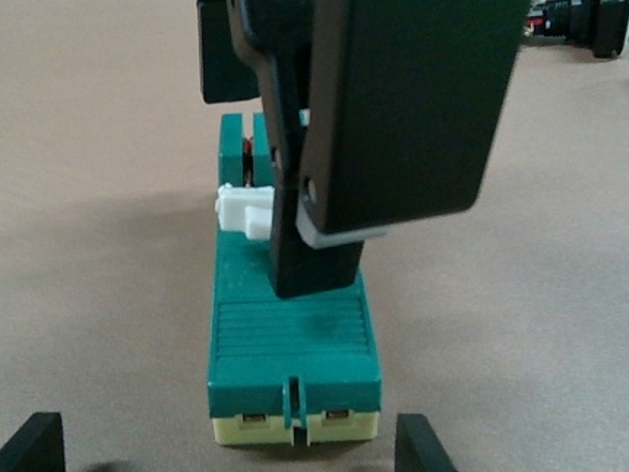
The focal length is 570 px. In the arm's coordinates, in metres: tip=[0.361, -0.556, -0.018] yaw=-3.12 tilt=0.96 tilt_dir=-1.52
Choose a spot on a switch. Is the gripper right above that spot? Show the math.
Switch: at (294, 342)
Spot straight below the gripper: (229, 446)
Error right in the picture ≈ 0.019 m
Error up in the picture ≈ 0.008 m
Picture right, in the arm's axes = (cos(yaw), sin(yaw)) = (cos(-3.12), sin(-3.12)) = (-1.000, -0.022)
Picture up, in the arm's axes = (-sin(yaw), cos(yaw)) = (0.022, -1.000)
Move = error right × picture right + error up × picture up = 0.019 × (-1.000, -0.022) + 0.008 × (0.022, -1.000) = (-0.019, -0.008) m
Goal = tip + move = (0.361, -0.556) + (-0.019, -0.008) = (0.342, -0.564) m
Distance to move = √((-0.019)² + (-0.008)²) = 0.021 m
Lined up (within 0.02 m)? 0.021 ≥ 0.02, so no
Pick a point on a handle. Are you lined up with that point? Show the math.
Handle: at (242, 209)
Spot straight below the gripper: (229, 446)
Error right in the picture ≈ 0.007 m
Error up in the picture ≈ 0.037 m
Picture right, in the arm's axes = (cos(yaw), sin(yaw)) = (cos(-3.12), sin(-3.12)) = (-1.000, -0.022)
Picture up, in the arm's axes = (-sin(yaw), cos(yaw)) = (0.022, -1.000)
Move = error right × picture right + error up × picture up = 0.007 × (-1.000, -0.022) + 0.037 × (0.022, -1.000) = (-0.006, -0.037) m
Goal = tip + move = (0.361, -0.556) + (-0.006, -0.037) = (0.355, -0.593) m
Distance to move = √((-0.006)² + (-0.037)²) = 0.037 m
Lined up (within 0.02 m)? 0.037 ≥ 0.02, so no
